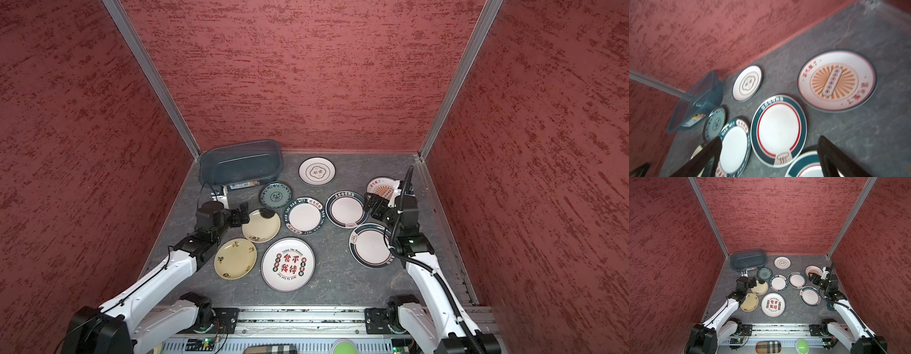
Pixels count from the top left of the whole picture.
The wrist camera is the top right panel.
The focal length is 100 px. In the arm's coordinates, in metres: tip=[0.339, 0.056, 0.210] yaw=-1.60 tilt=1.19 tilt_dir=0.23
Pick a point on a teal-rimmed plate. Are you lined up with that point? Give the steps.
Teal-rimmed plate: pixel (778, 129)
Going straight down, the gripper lands at: (811, 155)
Gap right in the picture ≈ -0.083 m
Gap up in the picture ≈ 0.063 m
Picture right, in the arm's axes = (cos(yaw), sin(yaw)) = (cos(-1.60), sin(-1.60)) = (-0.029, -1.000)
Picture up, in the arm's axes = (-sin(yaw), cos(yaw)) = (1.000, -0.029)
Move = gap right × picture right + gap up × picture up = -0.083 × (-0.029, -1.000) + 0.063 × (1.000, -0.029) = (0.065, 0.081) m
Goal = tip + move = (0.339, 0.056) + (0.065, 0.081) = (0.404, 0.137) m
Distance to move = √(0.065² + 0.081²) = 0.104 m
Lined up (within 0.02 m)? 0.104 ≥ 0.02, so no
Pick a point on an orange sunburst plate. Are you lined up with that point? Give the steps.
Orange sunburst plate: pixel (836, 81)
Going straight down, the gripper lands at: (811, 155)
Gap right in the picture ≈ 0.104 m
Gap up in the picture ≈ 0.153 m
Picture right, in the arm's axes = (cos(yaw), sin(yaw)) = (cos(-1.60), sin(-1.60)) = (-0.029, -1.000)
Picture up, in the arm's axes = (-sin(yaw), cos(yaw)) = (1.000, -0.029)
Move = gap right × picture right + gap up × picture up = 0.104 × (-0.029, -1.000) + 0.153 × (1.000, -0.029) = (0.150, -0.108) m
Goal = tip + move = (0.339, 0.056) + (0.150, -0.108) = (0.489, -0.052) m
Distance to move = √(0.150² + (-0.108)²) = 0.185 m
Lined up (within 0.02 m)? 0.185 ≥ 0.02, so no
